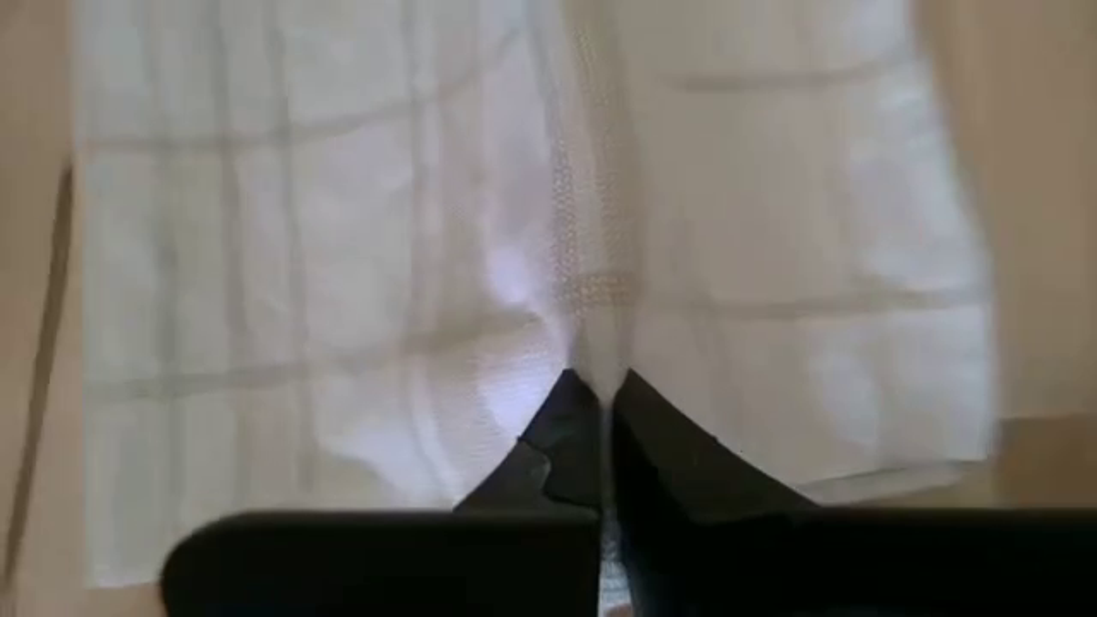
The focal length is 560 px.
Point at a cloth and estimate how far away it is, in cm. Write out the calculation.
Position in the image: (439, 197)
Endpoints: (86, 292), (984, 273)
Size in the image = √((984 − 86)² + (292 − 273)²) = 898 px
Physical size ≈ 29.4 cm
Distance = focal length × physical size ÷ size in the image = 560 × 29.4 ÷ 898 = 18.3 cm
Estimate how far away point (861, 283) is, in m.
0.178
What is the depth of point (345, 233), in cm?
17.8
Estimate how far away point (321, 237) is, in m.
0.178
